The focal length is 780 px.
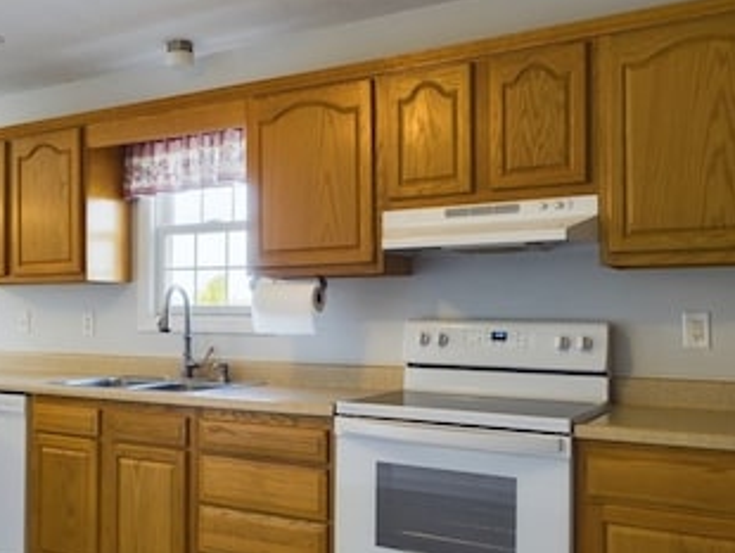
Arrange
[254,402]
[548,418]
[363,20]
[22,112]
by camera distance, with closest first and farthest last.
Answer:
[548,418] → [254,402] → [363,20] → [22,112]

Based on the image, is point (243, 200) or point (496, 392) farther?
point (243, 200)

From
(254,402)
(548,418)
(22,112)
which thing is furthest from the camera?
(22,112)

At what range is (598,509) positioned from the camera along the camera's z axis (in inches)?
88.2

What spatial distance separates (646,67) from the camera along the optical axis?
8.06 feet

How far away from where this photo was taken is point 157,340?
3.71 metres

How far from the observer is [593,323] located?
9.03 feet

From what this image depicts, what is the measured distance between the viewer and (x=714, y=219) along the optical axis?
237 centimetres

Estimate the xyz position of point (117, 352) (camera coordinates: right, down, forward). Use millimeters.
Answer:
(-1267, 384, 3808)

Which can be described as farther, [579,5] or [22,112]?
[22,112]

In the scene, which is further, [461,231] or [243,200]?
[243,200]

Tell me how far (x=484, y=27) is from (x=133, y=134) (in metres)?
1.55

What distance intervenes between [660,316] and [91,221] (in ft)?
8.05

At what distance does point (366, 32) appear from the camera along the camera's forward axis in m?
3.29

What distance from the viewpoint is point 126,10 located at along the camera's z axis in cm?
308

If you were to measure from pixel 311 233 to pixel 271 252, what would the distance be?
7.8 inches

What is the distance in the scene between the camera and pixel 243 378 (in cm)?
344

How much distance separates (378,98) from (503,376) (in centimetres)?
110

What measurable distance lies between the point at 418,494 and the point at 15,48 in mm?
2680

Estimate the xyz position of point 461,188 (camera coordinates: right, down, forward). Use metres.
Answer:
(0.31, -0.30, 2.70)

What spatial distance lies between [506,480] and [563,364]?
0.58 metres

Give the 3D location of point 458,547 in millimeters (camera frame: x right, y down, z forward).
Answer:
(269, 823, 2384)

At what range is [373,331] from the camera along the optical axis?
317 cm
